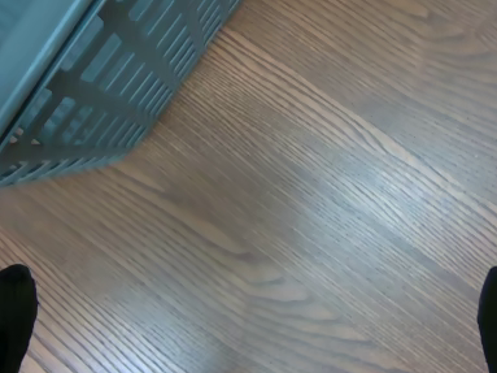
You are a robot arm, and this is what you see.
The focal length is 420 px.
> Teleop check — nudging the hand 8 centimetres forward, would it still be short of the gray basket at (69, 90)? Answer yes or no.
yes
